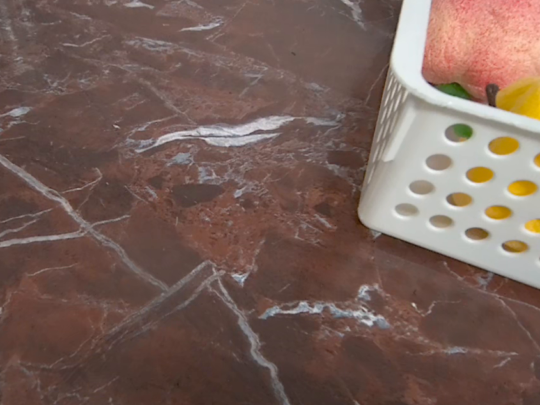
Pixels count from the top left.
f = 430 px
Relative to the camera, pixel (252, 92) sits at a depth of 28.6 centimetres.
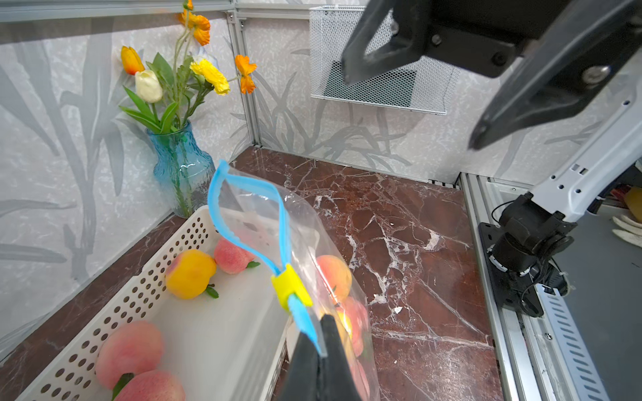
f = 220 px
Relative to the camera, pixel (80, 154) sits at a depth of 41.0 centimetres.
